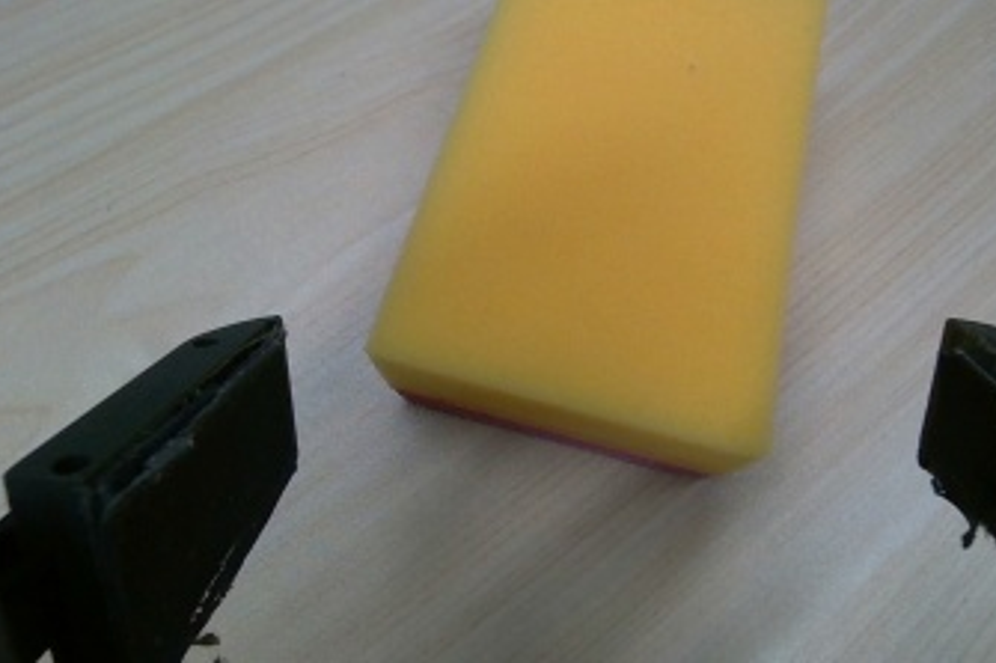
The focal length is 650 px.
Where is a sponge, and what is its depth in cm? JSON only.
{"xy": [608, 203], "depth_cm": 12.1}
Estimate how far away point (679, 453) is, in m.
0.114
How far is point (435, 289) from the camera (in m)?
0.114
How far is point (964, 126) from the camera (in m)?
0.170
